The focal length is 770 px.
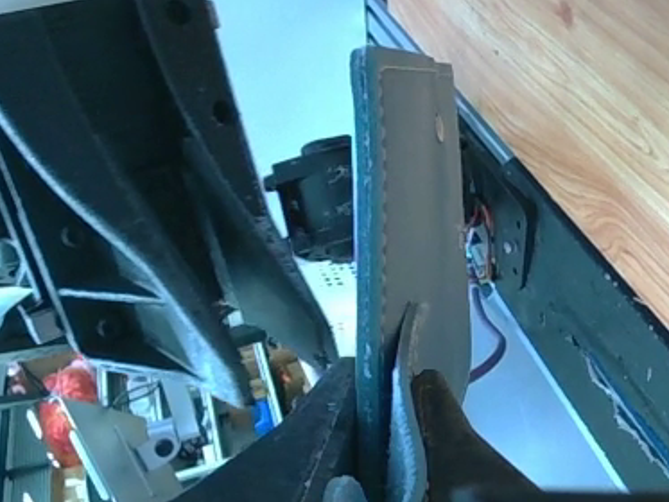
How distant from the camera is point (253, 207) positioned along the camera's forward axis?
8.56 inches

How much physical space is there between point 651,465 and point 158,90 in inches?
13.03

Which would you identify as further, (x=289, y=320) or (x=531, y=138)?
(x=531, y=138)

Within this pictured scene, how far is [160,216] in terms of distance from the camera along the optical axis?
231mm

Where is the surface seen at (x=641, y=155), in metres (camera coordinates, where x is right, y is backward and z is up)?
(0.150, -0.363, 0.047)

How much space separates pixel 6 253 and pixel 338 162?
0.784ft

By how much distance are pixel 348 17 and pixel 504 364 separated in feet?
1.339

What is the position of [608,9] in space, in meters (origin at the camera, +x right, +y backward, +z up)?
(0.134, -0.368, 0.118)

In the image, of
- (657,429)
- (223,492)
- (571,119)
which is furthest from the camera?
(571,119)

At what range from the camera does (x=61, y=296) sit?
9.28 inches

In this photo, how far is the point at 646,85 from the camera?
0.348 meters

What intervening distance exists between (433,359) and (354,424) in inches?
1.01

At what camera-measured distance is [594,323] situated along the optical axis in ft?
1.472

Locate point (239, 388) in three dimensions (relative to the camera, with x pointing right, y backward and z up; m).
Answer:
(-0.023, -0.191, -0.034)

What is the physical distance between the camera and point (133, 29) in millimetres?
233

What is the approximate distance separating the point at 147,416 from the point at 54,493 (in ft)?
12.929

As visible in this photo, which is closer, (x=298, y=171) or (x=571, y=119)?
(x=571, y=119)

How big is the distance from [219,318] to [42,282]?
81 millimetres

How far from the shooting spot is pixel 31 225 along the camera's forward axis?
230 mm

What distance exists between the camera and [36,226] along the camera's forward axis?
9.09 inches

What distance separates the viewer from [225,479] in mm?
89

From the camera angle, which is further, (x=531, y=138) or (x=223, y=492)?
(x=531, y=138)

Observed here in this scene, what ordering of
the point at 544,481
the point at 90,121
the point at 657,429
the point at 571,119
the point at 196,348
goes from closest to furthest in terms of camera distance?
the point at 196,348 → the point at 90,121 → the point at 657,429 → the point at 571,119 → the point at 544,481
